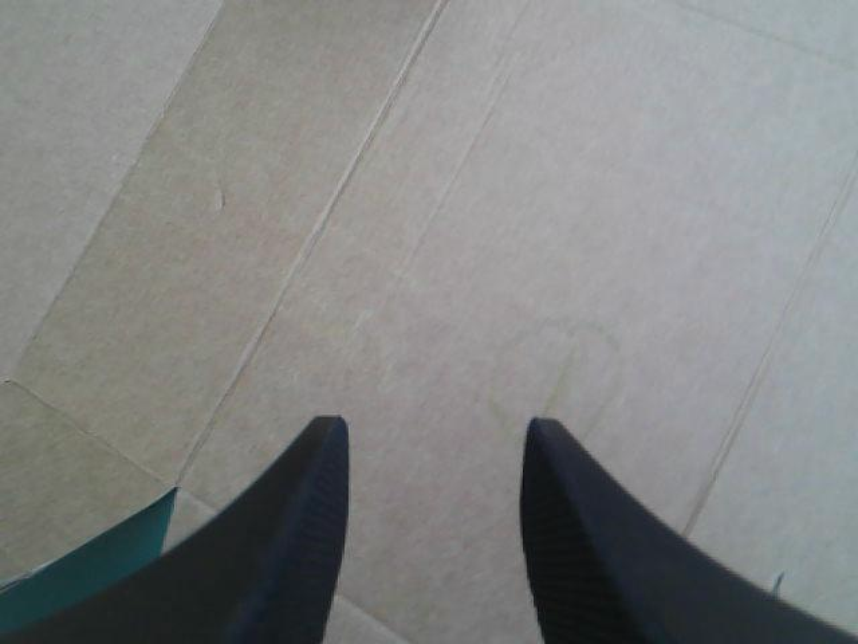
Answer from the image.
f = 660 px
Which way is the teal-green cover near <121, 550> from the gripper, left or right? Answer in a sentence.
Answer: Horizontally, the teal-green cover near <121, 550> is offset from the gripper to the left.
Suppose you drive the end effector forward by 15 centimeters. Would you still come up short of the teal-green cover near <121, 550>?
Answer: No
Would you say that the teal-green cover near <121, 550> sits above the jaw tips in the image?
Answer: No.
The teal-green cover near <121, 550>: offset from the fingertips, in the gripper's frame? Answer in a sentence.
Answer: The fingertips will meet the teal-green cover near <121, 550> after a gripper-frame move of 12.5 centimeters to the left, 12.0 centimeters down and 11.2 centimeters forward.
